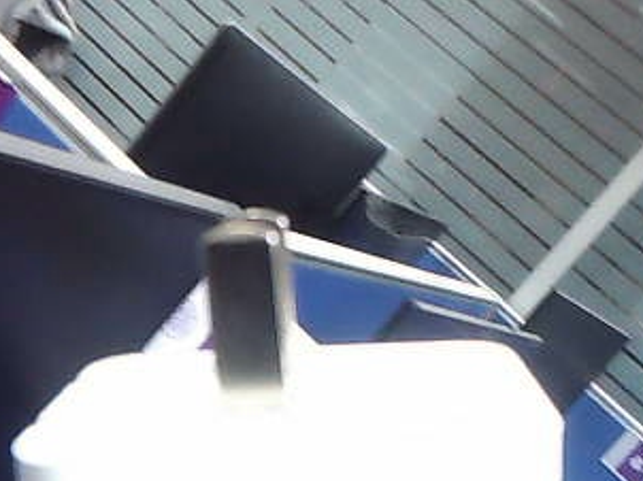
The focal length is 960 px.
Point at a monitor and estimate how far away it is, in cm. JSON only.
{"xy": [245, 135], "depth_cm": 123.1}
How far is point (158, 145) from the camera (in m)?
1.182
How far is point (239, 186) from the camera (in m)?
1.258
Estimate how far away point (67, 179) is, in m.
0.411
